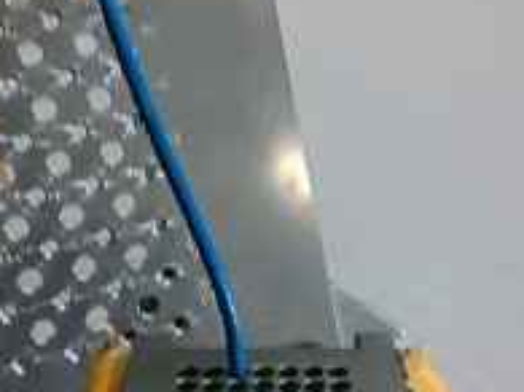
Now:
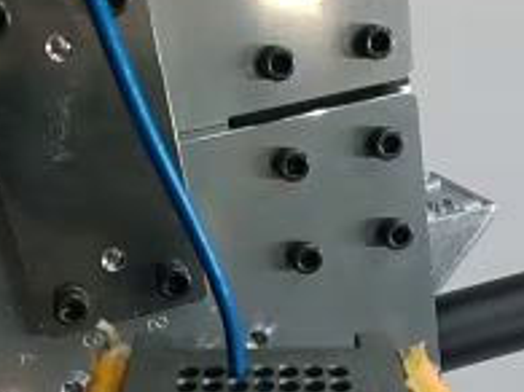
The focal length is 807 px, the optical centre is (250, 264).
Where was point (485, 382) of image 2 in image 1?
out of view
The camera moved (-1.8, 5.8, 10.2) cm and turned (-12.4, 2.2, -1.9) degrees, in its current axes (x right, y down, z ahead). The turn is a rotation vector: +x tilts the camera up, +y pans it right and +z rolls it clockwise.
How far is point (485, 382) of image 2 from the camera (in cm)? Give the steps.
Same point in image 1: out of view, so can't triangulate
Depth ≈ 32.1 cm
